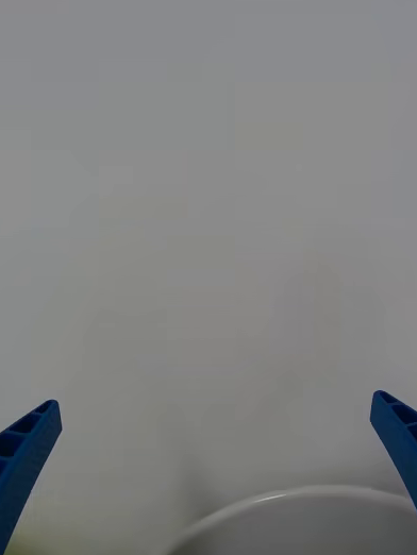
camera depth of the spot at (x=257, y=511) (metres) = 0.217
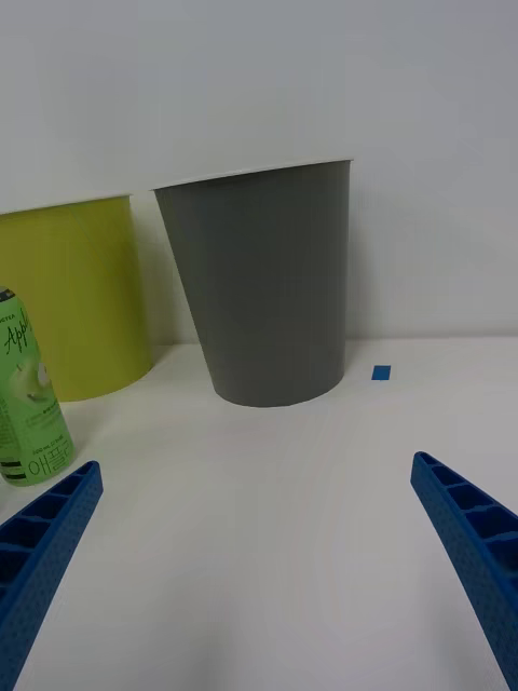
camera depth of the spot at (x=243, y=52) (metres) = 0.485
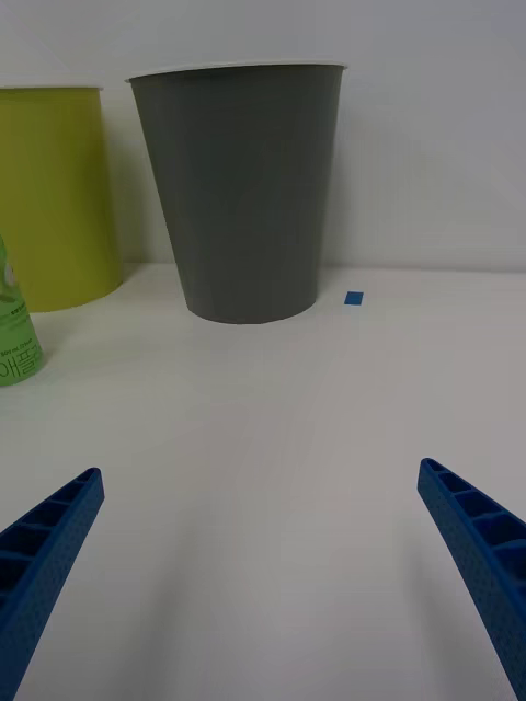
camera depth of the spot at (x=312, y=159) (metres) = 0.386
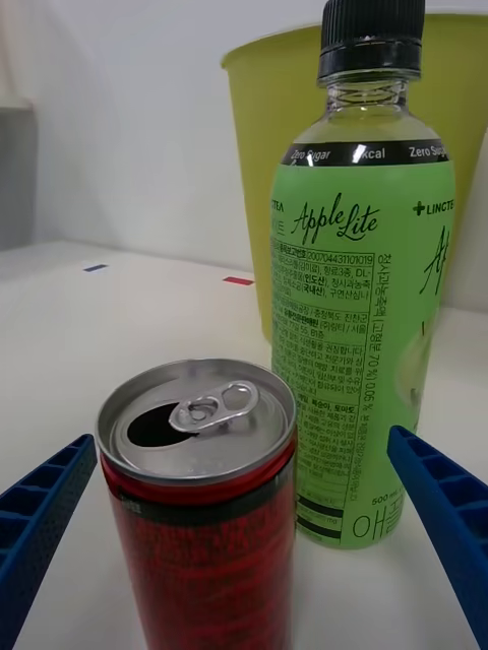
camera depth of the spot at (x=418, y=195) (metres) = 0.115
